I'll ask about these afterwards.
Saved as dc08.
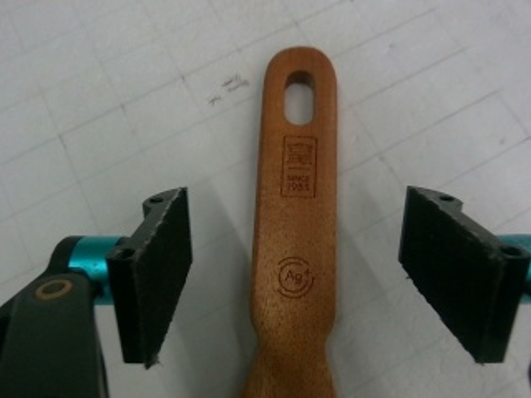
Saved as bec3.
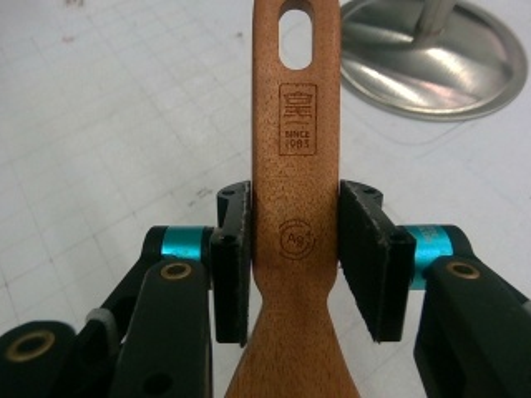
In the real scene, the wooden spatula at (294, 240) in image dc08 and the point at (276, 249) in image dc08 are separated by 0.6 cm, point to point.
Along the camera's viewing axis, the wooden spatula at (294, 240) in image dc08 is 10.6 cm out.
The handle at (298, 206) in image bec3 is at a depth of 8.9 cm.
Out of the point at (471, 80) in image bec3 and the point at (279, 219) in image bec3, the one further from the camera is the point at (471, 80) in image bec3.
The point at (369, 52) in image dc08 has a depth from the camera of 13.1 cm.
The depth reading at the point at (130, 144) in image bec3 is 22.6 cm.
